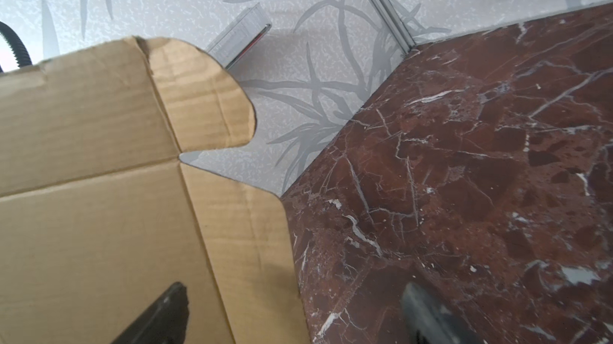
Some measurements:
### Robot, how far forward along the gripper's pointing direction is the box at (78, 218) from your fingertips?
4.4 centimeters more.

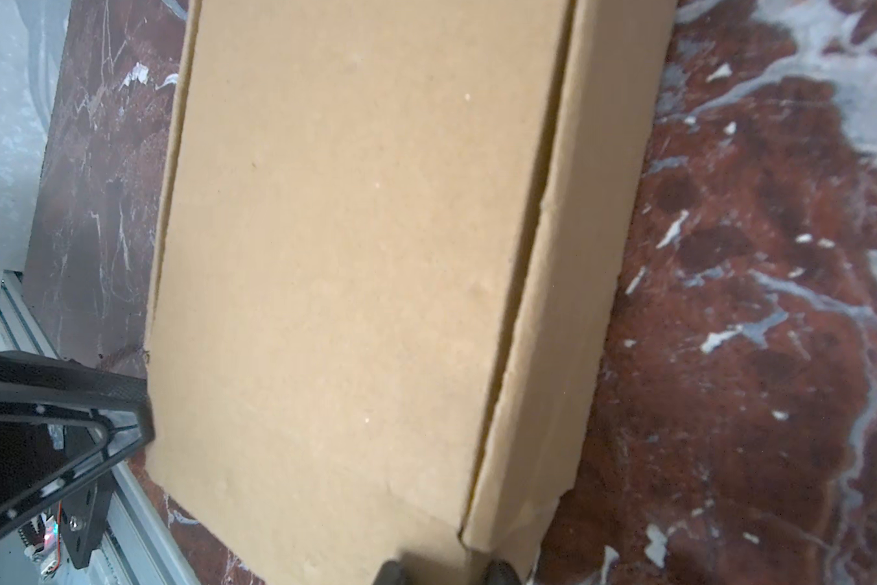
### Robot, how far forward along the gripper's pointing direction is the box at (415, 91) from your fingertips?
4.3 centimeters more.

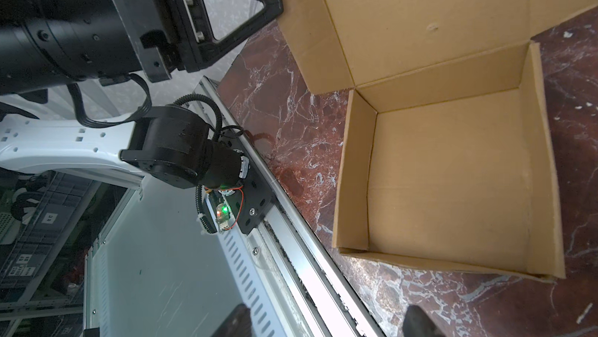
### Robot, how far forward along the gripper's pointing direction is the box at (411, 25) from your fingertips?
16.8 centimeters more.

